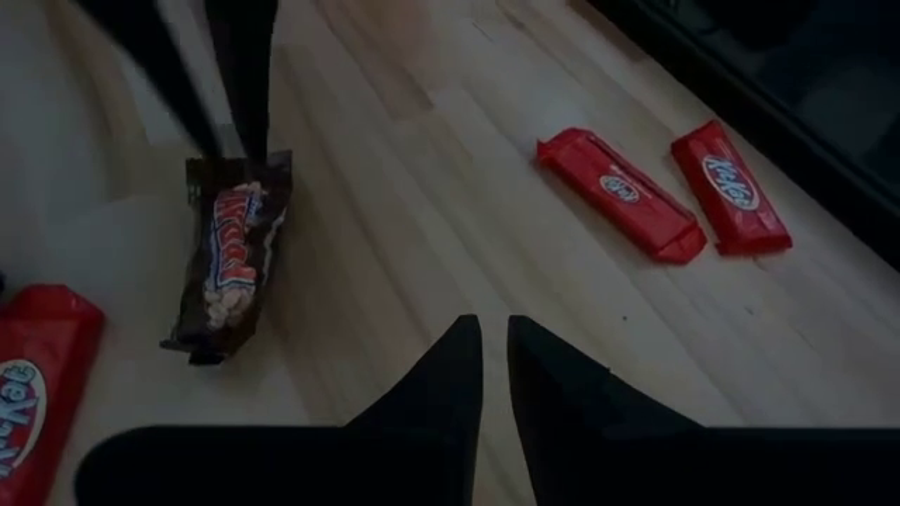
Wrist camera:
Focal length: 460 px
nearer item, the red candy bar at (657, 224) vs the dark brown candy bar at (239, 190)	the dark brown candy bar
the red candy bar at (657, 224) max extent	89 millimeters
